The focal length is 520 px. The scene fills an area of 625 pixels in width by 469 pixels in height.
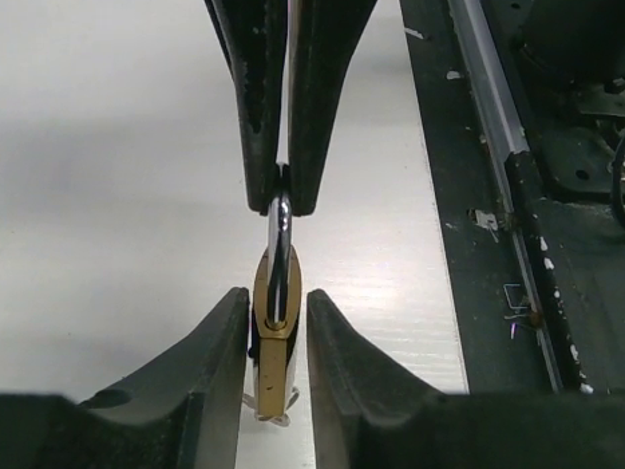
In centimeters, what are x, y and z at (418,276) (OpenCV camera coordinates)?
(4.5, 1.8, 22.5)

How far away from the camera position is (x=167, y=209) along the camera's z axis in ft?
0.76

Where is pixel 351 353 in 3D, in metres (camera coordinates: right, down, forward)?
(0.007, 0.022, 0.097)

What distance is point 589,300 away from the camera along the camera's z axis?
223 mm

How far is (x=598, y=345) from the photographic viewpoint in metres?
0.21

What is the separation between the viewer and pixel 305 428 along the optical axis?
0.605 feet

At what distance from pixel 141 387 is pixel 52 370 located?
0.13 metres

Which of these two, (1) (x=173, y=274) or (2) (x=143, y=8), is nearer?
(1) (x=173, y=274)

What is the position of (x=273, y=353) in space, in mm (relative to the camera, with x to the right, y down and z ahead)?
(-9, 28, 122)

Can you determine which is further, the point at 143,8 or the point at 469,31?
the point at 469,31

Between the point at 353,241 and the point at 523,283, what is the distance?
84 mm

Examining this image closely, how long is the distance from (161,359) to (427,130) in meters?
0.24

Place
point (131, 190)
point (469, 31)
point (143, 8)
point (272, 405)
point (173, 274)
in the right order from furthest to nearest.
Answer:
1. point (469, 31)
2. point (143, 8)
3. point (131, 190)
4. point (173, 274)
5. point (272, 405)

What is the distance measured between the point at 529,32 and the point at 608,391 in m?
0.19

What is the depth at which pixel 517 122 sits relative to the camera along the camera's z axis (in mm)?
283

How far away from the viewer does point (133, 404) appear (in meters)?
0.07

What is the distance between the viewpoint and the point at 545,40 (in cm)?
28.2

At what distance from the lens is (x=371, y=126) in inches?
10.80

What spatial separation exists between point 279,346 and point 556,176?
18.8cm

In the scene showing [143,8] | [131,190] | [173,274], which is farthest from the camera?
[143,8]

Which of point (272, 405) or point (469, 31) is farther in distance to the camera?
point (469, 31)

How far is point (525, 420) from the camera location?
3.4 cm

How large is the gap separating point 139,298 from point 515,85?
22.9cm
